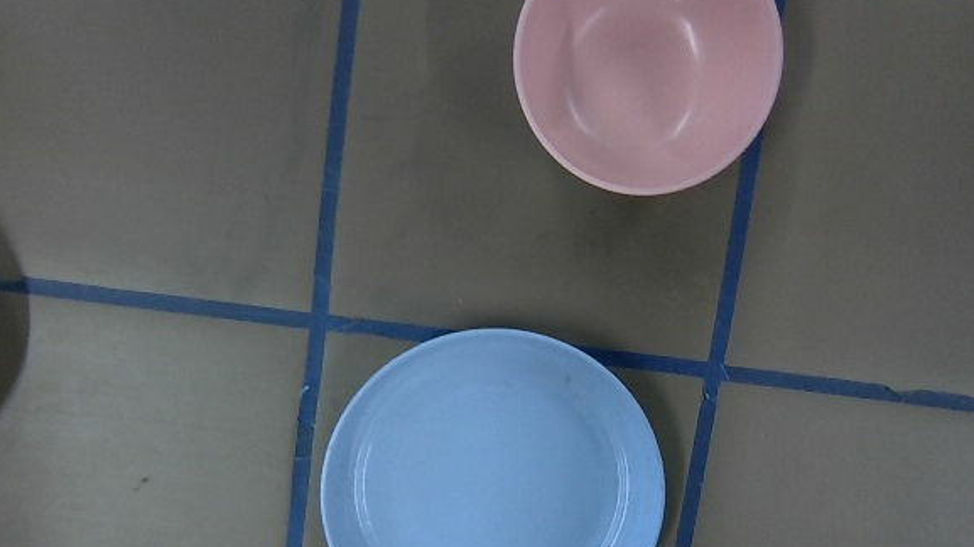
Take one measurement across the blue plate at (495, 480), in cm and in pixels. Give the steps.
Physical span ≈ 20.0 cm
Opposite edges: (321, 494), (662, 494)
Span in pixels = 662 − 321 = 341 px
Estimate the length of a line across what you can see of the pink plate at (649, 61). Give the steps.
Physical span ≈ 13.3 cm
Opposite edges: (515, 77), (779, 77)
Span in pixels = 779 − 515 = 264 px
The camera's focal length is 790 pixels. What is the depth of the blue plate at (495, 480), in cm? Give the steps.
Depth = focal length × physical span / span in pixels = 790 × 20.0 / 341 = 46.3 cm
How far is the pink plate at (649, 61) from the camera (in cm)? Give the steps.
Depth = focal length × physical span / span in pixels = 790 × 13.3 / 264 = 39.8 cm
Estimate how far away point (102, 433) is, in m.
0.476
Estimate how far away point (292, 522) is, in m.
0.486
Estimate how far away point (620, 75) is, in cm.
44.0
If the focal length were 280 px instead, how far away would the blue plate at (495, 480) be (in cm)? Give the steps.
Depth = focal length × physical span / span in pixels = 280 × 20.0 / 341 = 16.4 cm
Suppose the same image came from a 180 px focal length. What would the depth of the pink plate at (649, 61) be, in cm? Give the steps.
Depth = focal length × physical span / span in pixels = 180 × 13.3 / 264 = 9.1 cm
